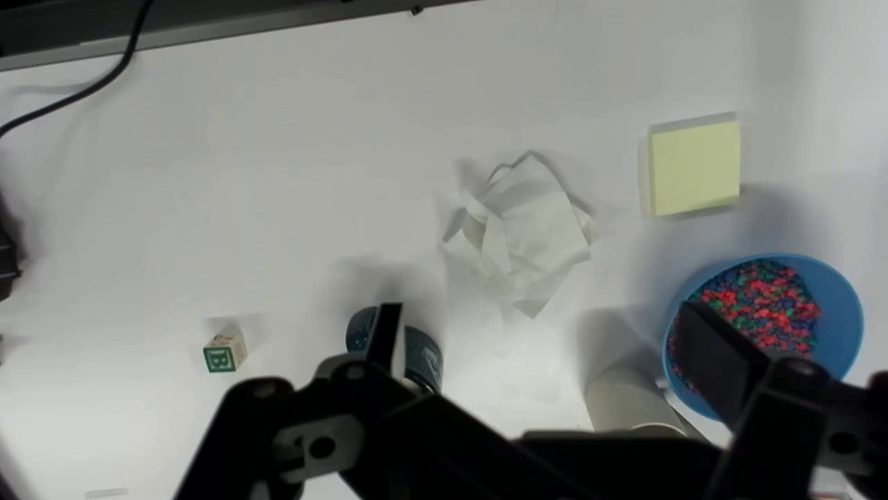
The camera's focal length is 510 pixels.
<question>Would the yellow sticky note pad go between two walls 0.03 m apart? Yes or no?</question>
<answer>No</answer>
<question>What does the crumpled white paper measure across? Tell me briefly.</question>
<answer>0.122 m</answer>
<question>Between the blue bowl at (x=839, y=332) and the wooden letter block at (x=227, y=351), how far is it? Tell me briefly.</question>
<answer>About 0.611 m.</answer>
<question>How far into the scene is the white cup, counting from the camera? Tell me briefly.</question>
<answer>About 0.505 m from the camera.</answer>
